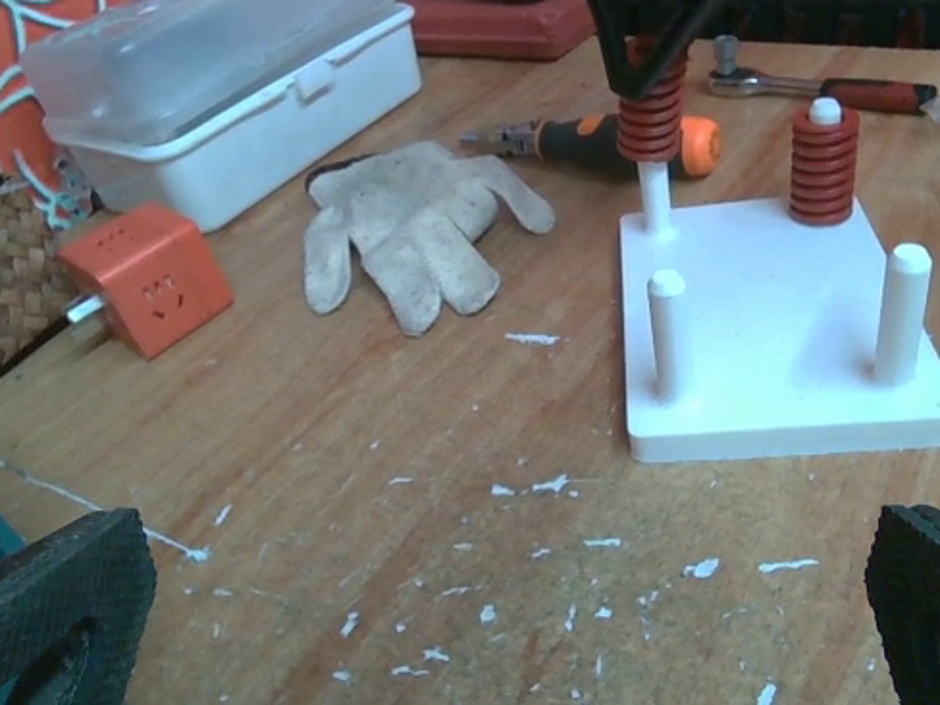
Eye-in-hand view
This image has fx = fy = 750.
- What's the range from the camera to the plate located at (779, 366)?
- It's about 0.298 meters away.
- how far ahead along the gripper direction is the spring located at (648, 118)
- 0.263 meters.
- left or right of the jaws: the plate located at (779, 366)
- For the plate located at (779, 366), it's right.
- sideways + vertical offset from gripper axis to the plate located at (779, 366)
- It's 0.107 meters to the right and 0.088 meters down in the gripper's frame.
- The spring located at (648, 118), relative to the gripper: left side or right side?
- Right, no doubt.
